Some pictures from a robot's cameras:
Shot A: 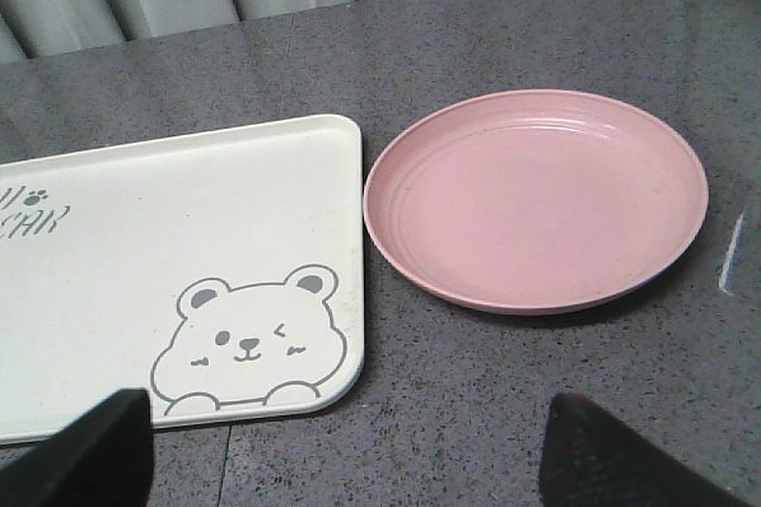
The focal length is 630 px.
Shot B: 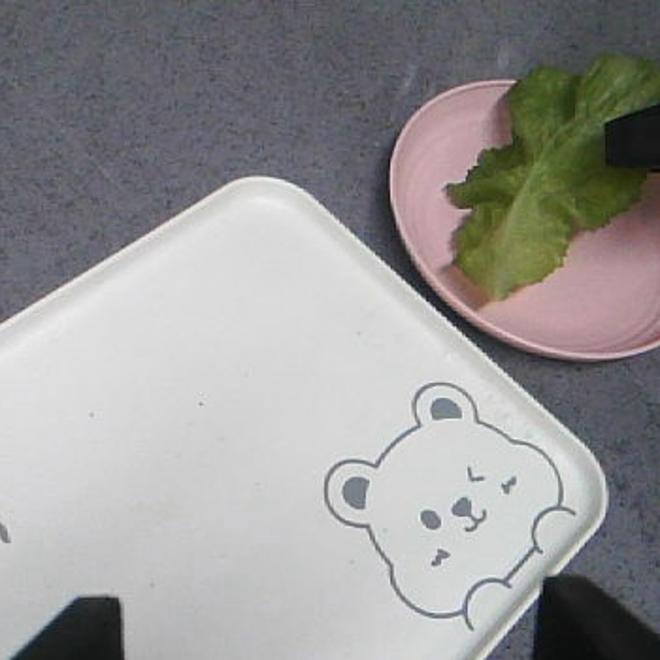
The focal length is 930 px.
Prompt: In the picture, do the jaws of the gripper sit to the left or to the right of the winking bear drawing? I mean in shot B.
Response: left

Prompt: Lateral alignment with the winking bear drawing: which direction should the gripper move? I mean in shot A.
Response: left

